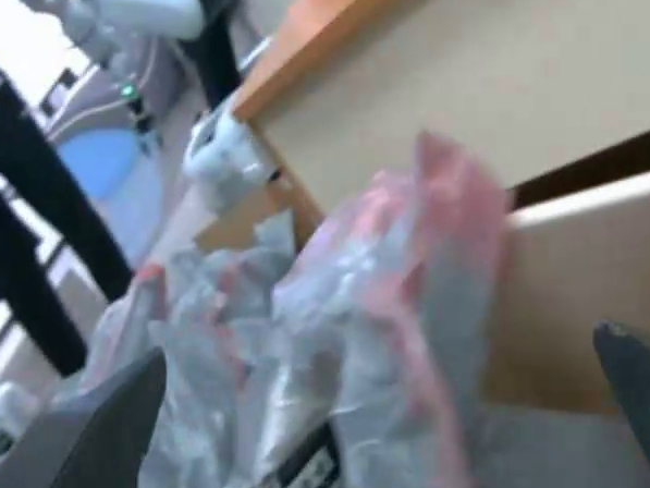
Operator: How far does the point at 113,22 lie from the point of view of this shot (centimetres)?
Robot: Estimated at 179.3 cm.
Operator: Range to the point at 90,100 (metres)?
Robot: 5.363 m.
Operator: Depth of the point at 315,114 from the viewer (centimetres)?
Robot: Roughly 46.8 cm.
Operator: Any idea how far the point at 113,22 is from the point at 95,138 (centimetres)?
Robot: It's about 390.5 cm.
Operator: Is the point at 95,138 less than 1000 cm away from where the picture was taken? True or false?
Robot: true
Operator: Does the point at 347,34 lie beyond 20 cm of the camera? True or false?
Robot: true
